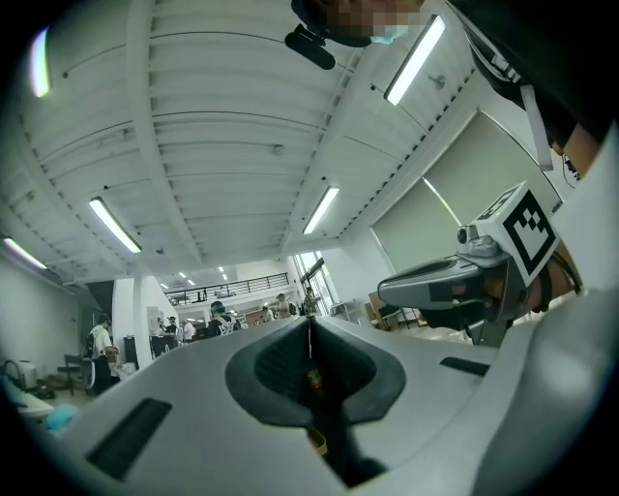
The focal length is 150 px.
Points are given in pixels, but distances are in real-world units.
Going straight from point column 265, row 197 to point column 258, row 141 covers 0.97 m.
The camera's distance to point column 316, row 248 comes out to 4.36 m.
The distance from point column 367, row 196 to point column 179, row 185 is 3.61 m.
Of point column 258, row 141 and point column 319, row 223, the one sitting further away is point column 319, row 223.
